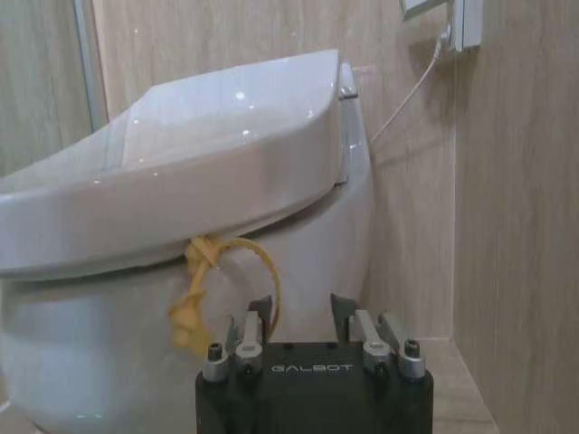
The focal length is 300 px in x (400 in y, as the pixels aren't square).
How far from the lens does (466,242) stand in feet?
2.160

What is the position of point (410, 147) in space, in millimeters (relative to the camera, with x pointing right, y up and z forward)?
(292, 138, 716)

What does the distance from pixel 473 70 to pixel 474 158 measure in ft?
0.458

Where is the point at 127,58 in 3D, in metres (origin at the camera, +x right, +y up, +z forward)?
(-0.497, 0.372, 0.876)

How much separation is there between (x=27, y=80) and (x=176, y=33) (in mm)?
462

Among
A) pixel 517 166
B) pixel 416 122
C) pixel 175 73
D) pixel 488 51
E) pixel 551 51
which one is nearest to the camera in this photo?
pixel 551 51

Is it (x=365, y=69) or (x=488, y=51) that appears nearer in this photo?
(x=488, y=51)

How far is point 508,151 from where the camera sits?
483 mm

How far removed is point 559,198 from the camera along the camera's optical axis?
14.43 inches

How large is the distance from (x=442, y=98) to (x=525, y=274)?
37.8cm

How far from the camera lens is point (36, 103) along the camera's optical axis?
0.859 m

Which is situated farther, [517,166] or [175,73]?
[175,73]

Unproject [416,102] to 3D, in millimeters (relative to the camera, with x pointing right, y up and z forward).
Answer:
(306, 220, 711)

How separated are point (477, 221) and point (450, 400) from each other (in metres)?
0.280

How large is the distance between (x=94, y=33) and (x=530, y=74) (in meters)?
1.103

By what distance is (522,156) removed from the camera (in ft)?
1.466

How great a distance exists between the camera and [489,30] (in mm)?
540

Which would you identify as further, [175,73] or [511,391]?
[175,73]

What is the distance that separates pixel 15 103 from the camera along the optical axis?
0.864m

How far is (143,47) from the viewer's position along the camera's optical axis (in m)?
0.861

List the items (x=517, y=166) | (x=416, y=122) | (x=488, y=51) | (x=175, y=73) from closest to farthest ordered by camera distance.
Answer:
(x=517, y=166) < (x=488, y=51) < (x=416, y=122) < (x=175, y=73)

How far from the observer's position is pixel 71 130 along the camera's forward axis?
2.866ft

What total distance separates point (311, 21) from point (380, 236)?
46.0cm
